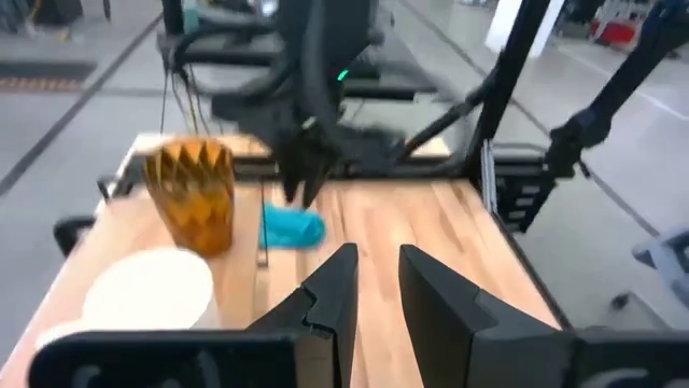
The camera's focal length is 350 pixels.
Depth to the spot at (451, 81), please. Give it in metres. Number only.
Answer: 3.209
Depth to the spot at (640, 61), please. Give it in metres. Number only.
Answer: 0.671
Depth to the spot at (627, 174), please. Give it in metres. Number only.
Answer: 2.456
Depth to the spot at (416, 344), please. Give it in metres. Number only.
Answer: 0.087
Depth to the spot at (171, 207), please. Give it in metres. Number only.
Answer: 0.350
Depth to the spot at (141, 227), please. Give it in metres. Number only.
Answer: 0.421
